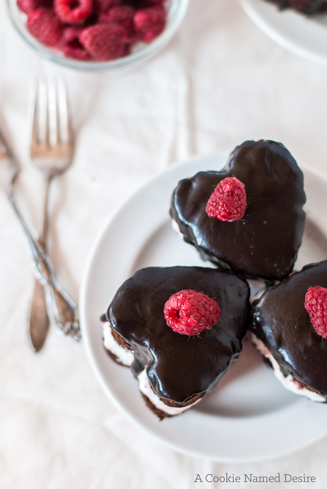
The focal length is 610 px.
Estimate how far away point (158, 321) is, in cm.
29.3
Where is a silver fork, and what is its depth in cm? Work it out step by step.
Position in the image: (51, 166)
Edges: (39, 349), (51, 81)
Apparent size = √((51 - 39)² + (349 - 81)²) = 268 px
Real size ≈ 16.0 cm
Depth = focal length · real size / apparent size = 610 · 16.0 / 268 = 36.4 cm
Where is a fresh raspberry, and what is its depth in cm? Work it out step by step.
Position in the image: (191, 312)
Edges: (164, 312), (219, 313)
Apparent size = √((219 - 164)² + (313 - 312)²) = 55 px
Real size ≈ 2.6 cm
Depth = focal length · real size / apparent size = 610 · 2.6 / 55 = 28.8 cm
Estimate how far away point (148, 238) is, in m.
0.344
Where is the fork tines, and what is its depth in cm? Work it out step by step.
Position in the image: (51, 121)
Edges: (50, 79), (52, 157)
Apparent size = √((52 - 50)² + (157 - 79)²) = 78 px
Real size ≈ 4.7 cm
Depth = focal length · real size / apparent size = 610 · 4.7 / 78 = 36.8 cm
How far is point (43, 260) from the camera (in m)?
0.356
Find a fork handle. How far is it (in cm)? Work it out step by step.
Position in the image: (39, 292)
Edges: (36, 351), (48, 177)
Apparent size = √((48 - 36)² + (351 - 177)²) = 174 px
Real size ≈ 10.1 cm
Depth = focal length · real size / apparent size = 610 · 10.1 / 174 = 35.4 cm
